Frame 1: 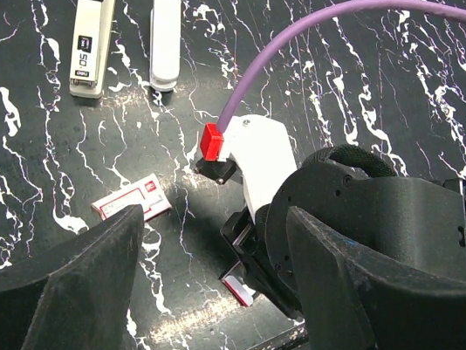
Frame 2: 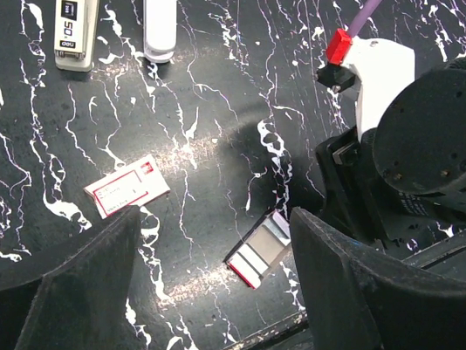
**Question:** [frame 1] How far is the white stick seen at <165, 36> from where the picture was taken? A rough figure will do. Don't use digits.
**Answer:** Three hundred forty-nine millimetres

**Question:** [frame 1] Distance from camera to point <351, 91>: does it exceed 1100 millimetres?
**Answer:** No

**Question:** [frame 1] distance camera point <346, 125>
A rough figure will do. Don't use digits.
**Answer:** Four hundred forty-nine millimetres

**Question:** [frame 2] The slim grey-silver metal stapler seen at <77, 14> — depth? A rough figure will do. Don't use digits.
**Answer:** Two hundred eighty-nine millimetres

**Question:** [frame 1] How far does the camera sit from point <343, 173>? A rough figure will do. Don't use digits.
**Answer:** One hundred thirty-nine millimetres

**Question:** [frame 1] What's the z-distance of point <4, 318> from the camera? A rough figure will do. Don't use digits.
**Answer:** Fifty-nine millimetres

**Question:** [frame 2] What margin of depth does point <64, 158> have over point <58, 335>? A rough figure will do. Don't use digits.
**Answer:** Two hundred twenty-nine millimetres

